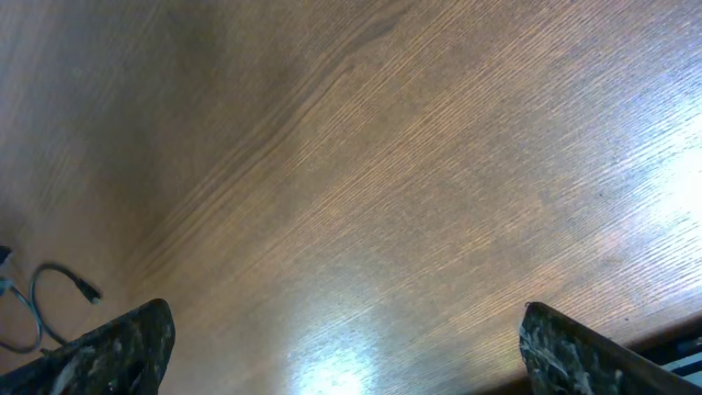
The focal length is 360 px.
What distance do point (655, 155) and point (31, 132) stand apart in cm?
65.0

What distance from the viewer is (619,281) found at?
270mm

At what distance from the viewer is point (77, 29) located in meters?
0.38

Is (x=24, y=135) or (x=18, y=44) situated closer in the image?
(x=18, y=44)

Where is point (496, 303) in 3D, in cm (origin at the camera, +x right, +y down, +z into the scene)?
(12.8, 9.3, 30.7)

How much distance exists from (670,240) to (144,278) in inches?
21.07

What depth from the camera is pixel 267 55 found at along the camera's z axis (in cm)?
31.3

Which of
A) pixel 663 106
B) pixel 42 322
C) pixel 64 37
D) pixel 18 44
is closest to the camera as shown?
pixel 663 106

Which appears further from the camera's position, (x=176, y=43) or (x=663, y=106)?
(x=176, y=43)

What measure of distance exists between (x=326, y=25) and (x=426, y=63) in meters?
0.09

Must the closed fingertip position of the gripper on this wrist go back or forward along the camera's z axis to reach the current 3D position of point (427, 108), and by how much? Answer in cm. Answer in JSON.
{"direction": "forward", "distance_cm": 18.6}

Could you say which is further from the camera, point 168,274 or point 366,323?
point 168,274

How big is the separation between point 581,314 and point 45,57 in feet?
1.99

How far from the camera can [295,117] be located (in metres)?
0.32

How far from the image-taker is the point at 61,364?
0.06 meters

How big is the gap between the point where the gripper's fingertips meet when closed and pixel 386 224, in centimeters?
22.8

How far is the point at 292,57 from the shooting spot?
12.06 inches

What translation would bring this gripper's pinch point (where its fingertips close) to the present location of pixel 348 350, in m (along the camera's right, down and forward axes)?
(0.001, 0.128, 0.280)

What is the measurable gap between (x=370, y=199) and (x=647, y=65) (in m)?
0.21

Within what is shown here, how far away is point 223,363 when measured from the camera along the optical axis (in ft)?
1.47

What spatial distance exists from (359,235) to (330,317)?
0.10 m

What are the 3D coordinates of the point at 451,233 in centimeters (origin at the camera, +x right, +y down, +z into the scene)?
(8.8, 3.2, 30.2)

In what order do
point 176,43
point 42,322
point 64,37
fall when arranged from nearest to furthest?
point 176,43
point 64,37
point 42,322

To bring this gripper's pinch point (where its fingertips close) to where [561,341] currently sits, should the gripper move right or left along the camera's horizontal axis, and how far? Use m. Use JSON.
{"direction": "right", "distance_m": 0.048}

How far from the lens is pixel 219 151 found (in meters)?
0.36

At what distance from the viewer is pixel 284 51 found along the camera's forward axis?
30.7cm

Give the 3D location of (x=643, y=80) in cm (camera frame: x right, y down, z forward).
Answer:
(19.4, -7.6, 23.1)
